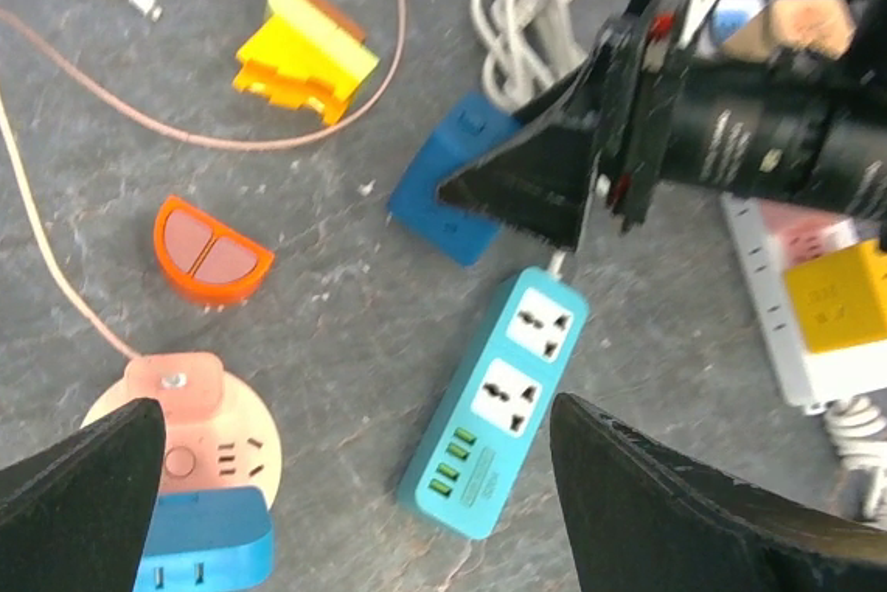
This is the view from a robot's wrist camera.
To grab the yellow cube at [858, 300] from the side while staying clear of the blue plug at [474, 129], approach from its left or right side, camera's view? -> right
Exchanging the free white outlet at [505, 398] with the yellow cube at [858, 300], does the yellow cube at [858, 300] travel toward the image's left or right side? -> left
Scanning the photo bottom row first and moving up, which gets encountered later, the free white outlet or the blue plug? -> the blue plug
